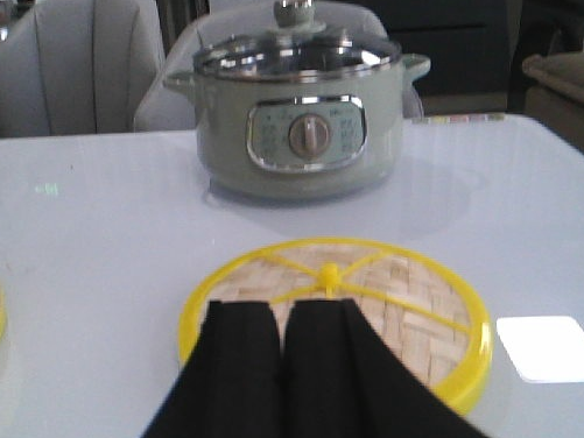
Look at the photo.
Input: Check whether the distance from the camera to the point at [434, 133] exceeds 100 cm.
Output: No
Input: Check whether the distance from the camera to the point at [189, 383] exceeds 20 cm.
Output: No
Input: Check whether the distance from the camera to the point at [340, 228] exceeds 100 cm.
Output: No
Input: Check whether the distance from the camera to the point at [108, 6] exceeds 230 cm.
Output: No
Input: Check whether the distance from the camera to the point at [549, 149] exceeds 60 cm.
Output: Yes
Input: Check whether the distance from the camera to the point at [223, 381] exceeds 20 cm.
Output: No
